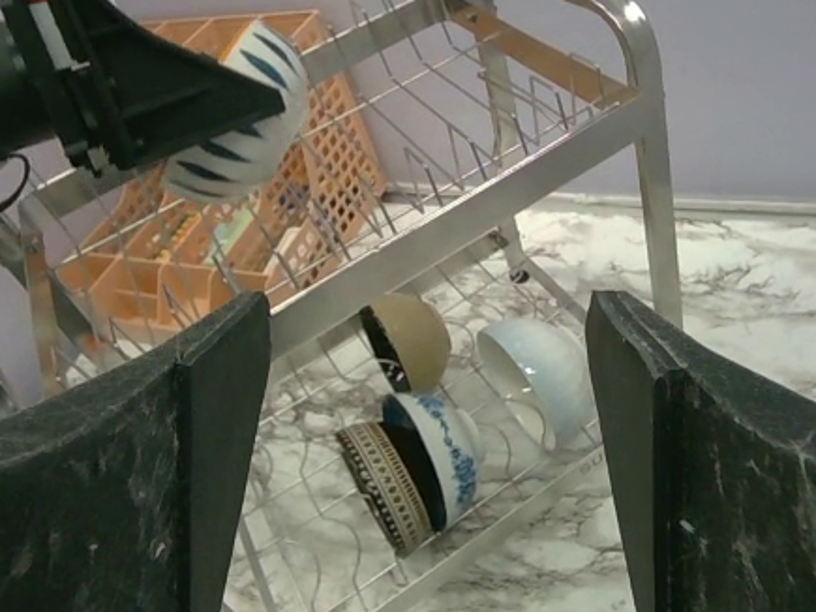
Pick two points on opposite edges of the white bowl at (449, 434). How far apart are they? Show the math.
Physical span: about 9.7 cm
Edge pixels: (415, 395), (469, 507)
Span in pixels = sqrt((469 - 415)^2 + (507 - 395)^2) = 124 px
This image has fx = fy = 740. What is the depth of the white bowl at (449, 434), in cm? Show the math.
Depth = focal length * physical span / span in pixels = 740 * 9.7 / 124 = 57.9 cm
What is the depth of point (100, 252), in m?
0.99
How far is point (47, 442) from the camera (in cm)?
7.5
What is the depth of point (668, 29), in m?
0.75
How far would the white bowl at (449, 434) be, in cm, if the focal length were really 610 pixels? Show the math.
Depth = focal length * physical span / span in pixels = 610 * 9.7 / 124 = 47.7 cm
